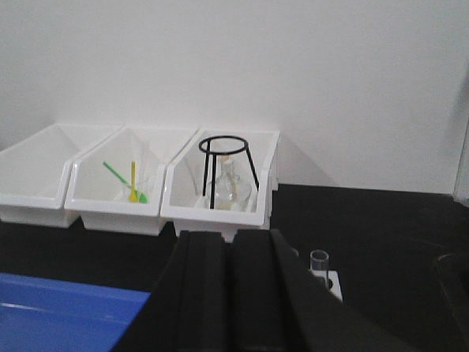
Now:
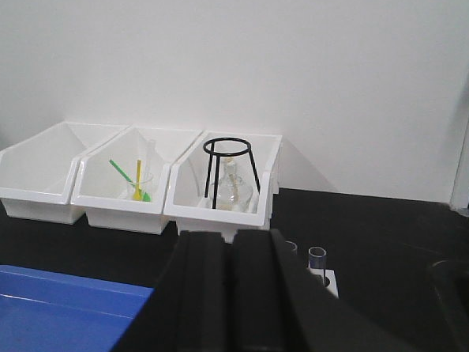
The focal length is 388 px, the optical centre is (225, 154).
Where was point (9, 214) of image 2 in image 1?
[2, 220]
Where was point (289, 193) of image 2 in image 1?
[288, 189]
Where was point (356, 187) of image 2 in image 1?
[356, 182]
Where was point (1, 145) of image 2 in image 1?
out of view
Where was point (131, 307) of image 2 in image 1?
[129, 313]
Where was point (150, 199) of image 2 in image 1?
[146, 200]
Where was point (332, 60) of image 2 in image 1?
[329, 52]
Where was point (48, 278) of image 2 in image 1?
[43, 286]
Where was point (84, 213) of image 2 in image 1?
[79, 217]
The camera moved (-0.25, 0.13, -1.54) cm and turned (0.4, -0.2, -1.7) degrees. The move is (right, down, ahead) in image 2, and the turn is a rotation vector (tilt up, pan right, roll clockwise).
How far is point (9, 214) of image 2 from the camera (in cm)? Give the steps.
Same point in image 1: (2, 220)
Lens distortion: small
Without the rotation = (2, 220) rotated by (-0.4, 0.2, 1.7) degrees = (2, 216)
Parallax in x = 2 - 9 = -7 px, too small to triangulate
Estimated depth ≈ 69.9 cm
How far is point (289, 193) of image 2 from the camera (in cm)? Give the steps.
Same point in image 1: (288, 189)
Lens distortion: small
Without the rotation = (288, 189) rotated by (-0.4, 0.2, 1.7) degrees = (288, 194)
Parallax in x = 288 - 289 = -1 px, too small to triangulate
Estimated depth ≈ 77.2 cm
